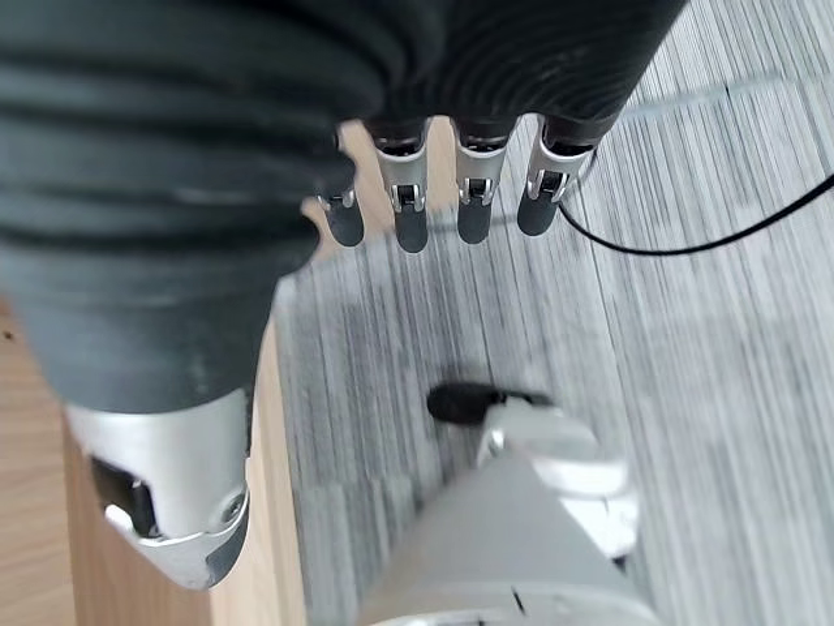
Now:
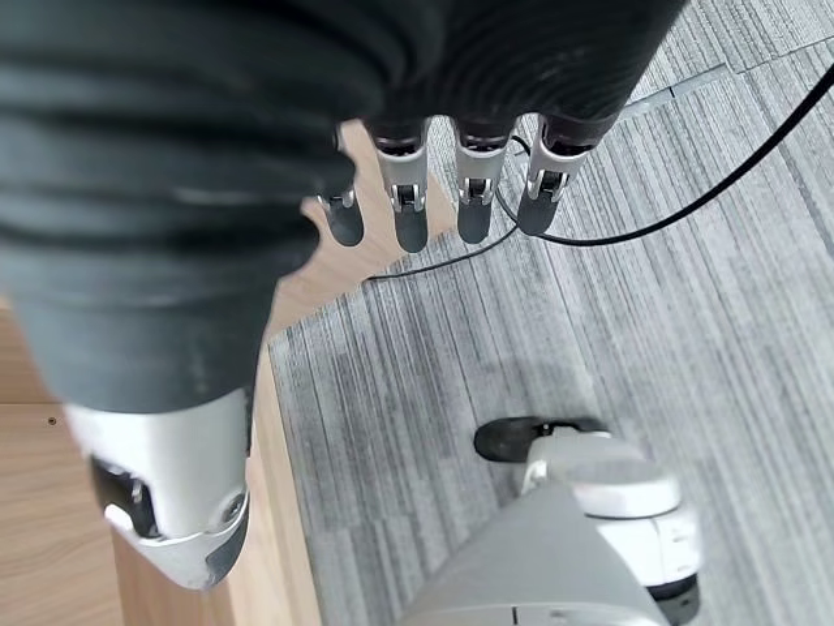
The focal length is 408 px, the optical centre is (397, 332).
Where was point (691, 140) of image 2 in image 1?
[740, 137]
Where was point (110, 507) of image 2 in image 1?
on the gripper
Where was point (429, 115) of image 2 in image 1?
on the gripper
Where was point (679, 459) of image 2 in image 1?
[692, 441]
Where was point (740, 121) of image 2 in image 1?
[788, 127]
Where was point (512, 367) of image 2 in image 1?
[537, 336]
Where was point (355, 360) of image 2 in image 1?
[368, 312]
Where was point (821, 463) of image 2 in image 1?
[821, 460]
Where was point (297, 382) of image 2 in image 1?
[301, 328]
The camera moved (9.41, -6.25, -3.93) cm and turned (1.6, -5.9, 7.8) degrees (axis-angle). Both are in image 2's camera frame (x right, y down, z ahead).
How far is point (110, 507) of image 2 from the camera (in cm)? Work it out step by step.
In image 1: it moves with the camera, so can't triangulate
Depth by eye ≈ 7.6 cm
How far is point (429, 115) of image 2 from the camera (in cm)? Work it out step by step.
In image 1: it moves with the camera, so can't triangulate
Depth by eye ≈ 8.0 cm
